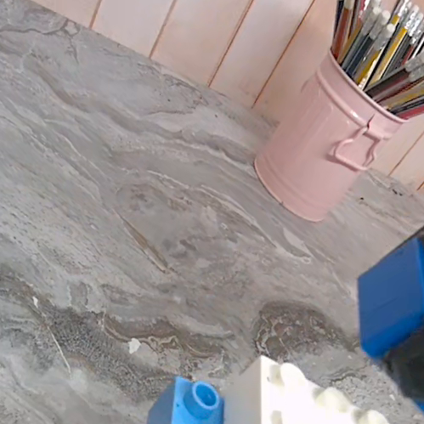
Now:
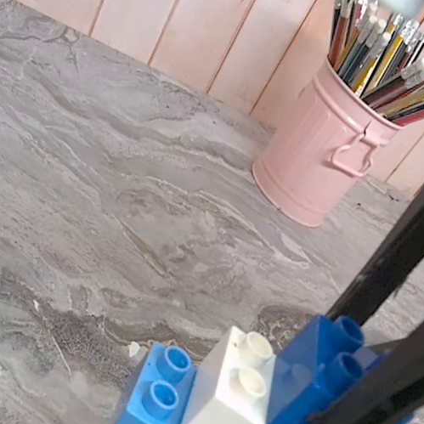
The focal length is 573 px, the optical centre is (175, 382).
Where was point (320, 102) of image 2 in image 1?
[323, 95]
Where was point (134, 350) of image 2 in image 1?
[135, 347]
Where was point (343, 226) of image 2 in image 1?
[346, 220]
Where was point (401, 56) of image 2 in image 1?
[405, 48]
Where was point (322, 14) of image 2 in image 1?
[325, 6]
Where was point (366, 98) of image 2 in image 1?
[370, 91]
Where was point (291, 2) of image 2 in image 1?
out of view
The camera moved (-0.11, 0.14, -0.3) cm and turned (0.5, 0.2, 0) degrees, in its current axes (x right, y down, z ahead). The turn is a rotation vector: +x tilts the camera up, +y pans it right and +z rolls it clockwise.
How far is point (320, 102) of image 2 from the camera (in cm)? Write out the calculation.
In image 1: (323, 95)
Lens distortion: small, but non-square pixels can throw off triangulation
Depth by eye ≈ 49.2 cm
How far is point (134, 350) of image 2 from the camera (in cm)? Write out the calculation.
In image 1: (135, 347)
Lens distortion: small
Corrected for the turn = (135, 347) rotated by (-0.5, -0.2, 0) degrees = (133, 352)
Disparity in y = 352 − 350 = 2 px, too small to triangulate
Depth by eye ≈ 33.7 cm
